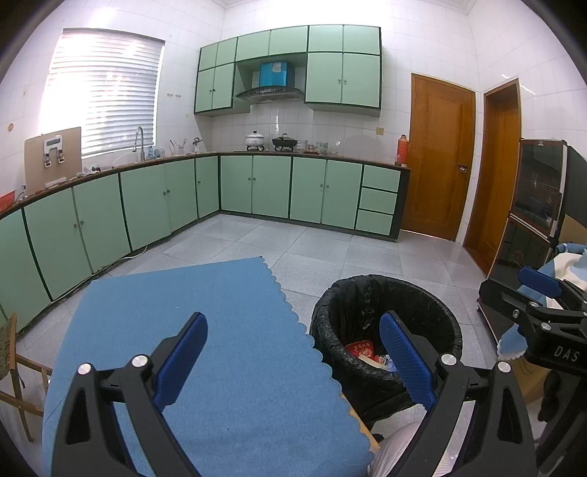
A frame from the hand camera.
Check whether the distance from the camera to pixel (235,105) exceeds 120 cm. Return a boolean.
True
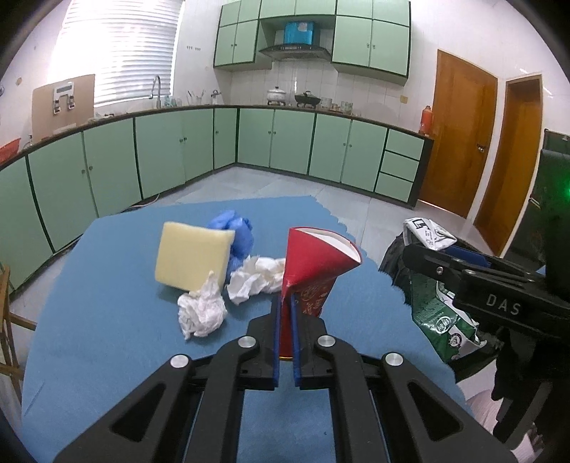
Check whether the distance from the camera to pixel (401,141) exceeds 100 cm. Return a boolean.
True
